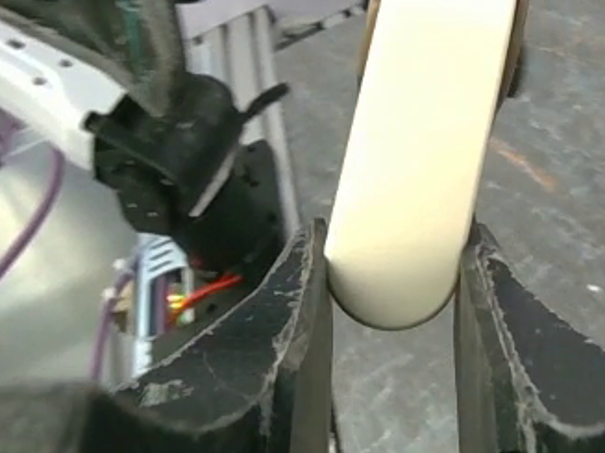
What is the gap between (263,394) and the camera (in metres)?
0.074

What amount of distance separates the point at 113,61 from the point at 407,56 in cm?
7.1

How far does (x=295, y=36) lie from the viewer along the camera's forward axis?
0.740 m

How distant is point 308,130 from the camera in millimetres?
635

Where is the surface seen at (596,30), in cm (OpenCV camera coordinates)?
(21.6, -14.3, 55.5)

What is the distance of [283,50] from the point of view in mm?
725

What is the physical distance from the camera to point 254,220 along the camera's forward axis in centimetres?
55.2

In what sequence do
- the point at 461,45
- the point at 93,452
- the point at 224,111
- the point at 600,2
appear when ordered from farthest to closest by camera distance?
the point at 600,2, the point at 224,111, the point at 461,45, the point at 93,452

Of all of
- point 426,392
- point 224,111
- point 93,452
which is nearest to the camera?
point 93,452

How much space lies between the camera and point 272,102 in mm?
678

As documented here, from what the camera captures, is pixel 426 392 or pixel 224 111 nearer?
pixel 426 392

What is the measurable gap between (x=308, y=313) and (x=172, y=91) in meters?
0.066

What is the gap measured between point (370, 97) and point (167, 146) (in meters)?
0.350

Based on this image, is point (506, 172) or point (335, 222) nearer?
point (335, 222)

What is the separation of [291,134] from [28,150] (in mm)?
301

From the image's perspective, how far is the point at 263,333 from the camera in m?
0.094

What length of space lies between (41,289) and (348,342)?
0.284m

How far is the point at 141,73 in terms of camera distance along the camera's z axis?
0.157 meters

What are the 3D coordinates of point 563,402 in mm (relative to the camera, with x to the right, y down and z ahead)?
(23, 16, 70)

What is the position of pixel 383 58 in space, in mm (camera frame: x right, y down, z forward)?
(13, -27, 127)

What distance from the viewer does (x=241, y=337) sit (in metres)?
0.094

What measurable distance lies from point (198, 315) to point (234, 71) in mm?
271

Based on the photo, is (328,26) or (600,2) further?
(328,26)
